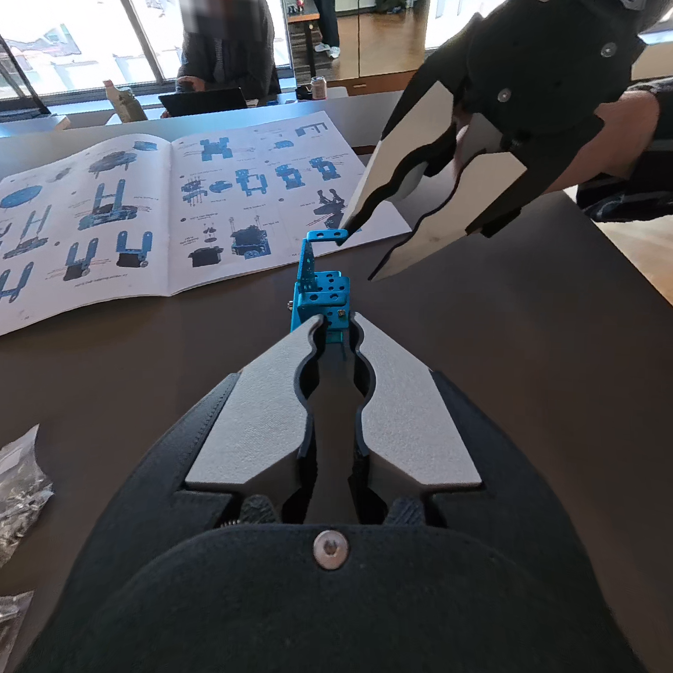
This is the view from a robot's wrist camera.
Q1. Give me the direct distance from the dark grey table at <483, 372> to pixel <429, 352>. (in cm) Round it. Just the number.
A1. 3

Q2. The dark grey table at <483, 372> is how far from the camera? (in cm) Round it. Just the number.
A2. 18

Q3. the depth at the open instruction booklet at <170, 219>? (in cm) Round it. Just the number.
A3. 29

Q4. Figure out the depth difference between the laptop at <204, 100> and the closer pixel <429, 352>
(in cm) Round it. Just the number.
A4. 99

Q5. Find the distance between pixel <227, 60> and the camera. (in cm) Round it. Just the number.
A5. 147

